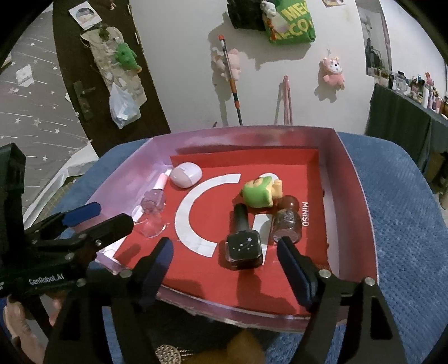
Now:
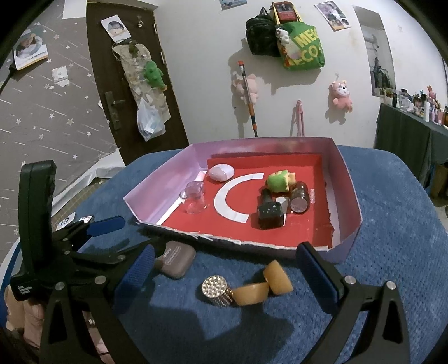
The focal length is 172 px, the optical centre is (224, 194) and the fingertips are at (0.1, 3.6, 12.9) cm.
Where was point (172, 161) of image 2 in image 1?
[133, 158]
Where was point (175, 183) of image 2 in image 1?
[137, 187]
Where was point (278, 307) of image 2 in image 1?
out of view
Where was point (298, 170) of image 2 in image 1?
[286, 171]
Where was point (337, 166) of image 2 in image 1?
[340, 168]
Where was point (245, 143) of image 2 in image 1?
[217, 133]
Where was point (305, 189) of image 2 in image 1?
[295, 209]
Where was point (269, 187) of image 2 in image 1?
[246, 201]
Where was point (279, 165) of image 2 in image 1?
[261, 162]
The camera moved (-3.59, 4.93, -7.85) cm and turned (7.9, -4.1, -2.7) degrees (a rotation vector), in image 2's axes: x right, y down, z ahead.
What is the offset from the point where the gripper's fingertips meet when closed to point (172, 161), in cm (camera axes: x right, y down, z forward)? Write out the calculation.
Match in image 1: (133, 158)
Lens distortion: too large to triangulate
Depth by eye ~ 35.0 cm
Right of the camera ~ -11.1 cm
Down from the camera ~ -7.1 cm
Offset = (right, down, depth) - fingertips = (-11.1, -7.1, 35.0) - (0.1, 3.6, 12.9) = (-11.2, -10.7, 22.1) cm
If I closed now, would that point be between the fingertips? no
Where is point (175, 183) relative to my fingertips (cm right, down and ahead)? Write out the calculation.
Match in image 1: (137, 187)
Lens distortion: too large to triangulate
Depth by eye ~ 36.2 cm
Right of the camera ~ -10.6 cm
Down from the camera ~ -2.4 cm
Offset = (right, down, depth) - fingertips = (-10.6, -2.4, 36.2) - (0.1, 3.6, 12.9) = (-10.7, -6.0, 23.3) cm
If I closed now, would that point be between the fingertips? no
